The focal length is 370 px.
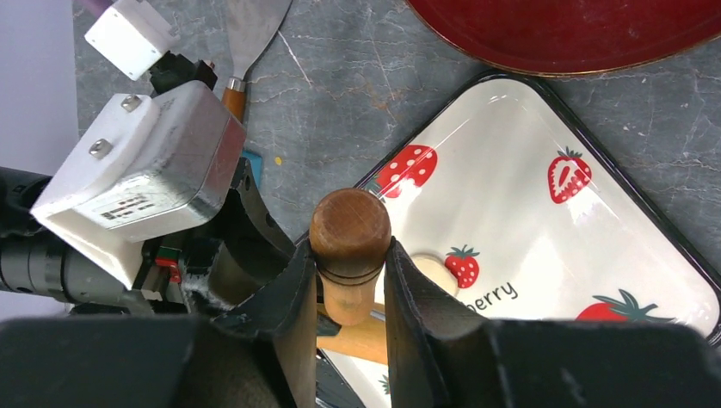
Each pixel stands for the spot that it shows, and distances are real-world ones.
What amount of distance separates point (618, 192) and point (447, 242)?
14.2cm

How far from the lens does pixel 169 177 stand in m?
0.116

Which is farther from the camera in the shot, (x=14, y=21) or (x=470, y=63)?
(x=14, y=21)

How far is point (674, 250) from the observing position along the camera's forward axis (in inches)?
10.90

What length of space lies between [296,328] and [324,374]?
1.458ft

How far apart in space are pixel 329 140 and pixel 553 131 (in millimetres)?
205

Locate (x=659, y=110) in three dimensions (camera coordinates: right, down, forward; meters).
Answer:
(0.212, -0.066, 0.262)

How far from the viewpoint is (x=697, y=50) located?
0.246 meters

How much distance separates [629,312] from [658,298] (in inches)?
0.91

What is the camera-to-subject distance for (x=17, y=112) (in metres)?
0.551

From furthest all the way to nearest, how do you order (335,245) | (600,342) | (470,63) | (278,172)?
(278,172) > (470,63) > (335,245) > (600,342)

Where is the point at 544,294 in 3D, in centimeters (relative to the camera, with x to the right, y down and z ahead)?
(16.2, 8.0, 32.7)

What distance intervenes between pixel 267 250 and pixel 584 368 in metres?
0.187

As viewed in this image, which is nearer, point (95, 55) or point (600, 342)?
point (600, 342)

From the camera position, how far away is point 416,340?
0.061 m

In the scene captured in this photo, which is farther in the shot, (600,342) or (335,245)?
(335,245)

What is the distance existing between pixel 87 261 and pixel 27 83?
0.573m

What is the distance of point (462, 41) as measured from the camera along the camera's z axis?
0.295 meters

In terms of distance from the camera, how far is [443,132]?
0.327m

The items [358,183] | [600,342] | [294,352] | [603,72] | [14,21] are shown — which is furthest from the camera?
[14,21]

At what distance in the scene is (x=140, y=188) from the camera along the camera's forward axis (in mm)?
118

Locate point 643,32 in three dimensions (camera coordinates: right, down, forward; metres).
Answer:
(0.191, -0.116, 0.250)

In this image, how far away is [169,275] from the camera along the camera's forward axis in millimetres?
160
